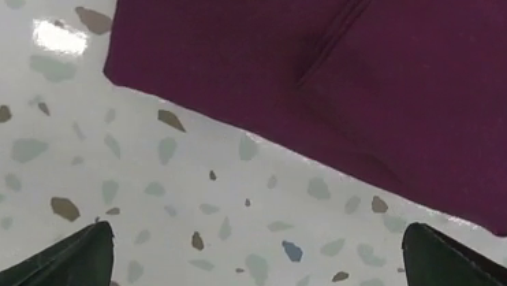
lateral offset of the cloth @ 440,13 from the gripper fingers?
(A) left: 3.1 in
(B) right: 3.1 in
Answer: (B)
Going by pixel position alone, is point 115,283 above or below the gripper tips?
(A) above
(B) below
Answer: (B)
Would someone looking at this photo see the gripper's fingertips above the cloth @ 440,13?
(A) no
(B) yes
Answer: (A)
